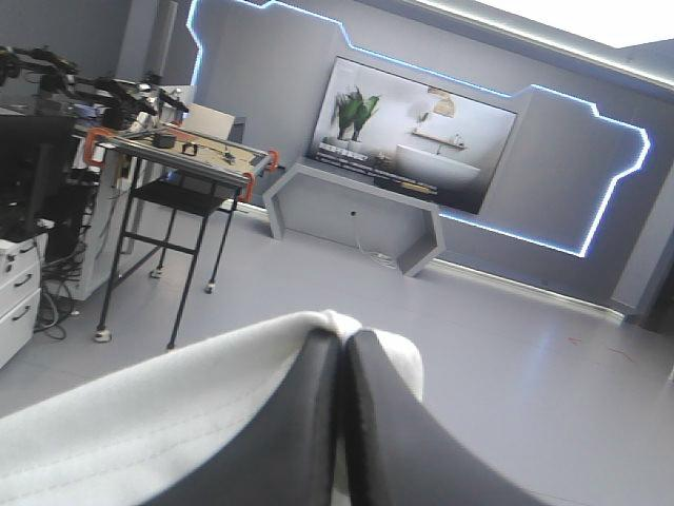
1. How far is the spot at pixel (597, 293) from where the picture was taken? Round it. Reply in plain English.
Maybe 4.2 m.
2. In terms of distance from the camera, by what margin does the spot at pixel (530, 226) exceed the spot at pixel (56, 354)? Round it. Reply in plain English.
That's about 2.0 m.
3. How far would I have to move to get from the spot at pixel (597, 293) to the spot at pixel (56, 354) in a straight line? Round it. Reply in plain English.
approx 3.8 m
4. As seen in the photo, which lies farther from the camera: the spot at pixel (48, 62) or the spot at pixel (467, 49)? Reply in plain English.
The spot at pixel (467, 49) is the farther one.
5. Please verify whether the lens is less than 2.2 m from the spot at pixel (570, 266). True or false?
False.
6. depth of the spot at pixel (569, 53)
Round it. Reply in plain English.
Roughly 3.7 m.
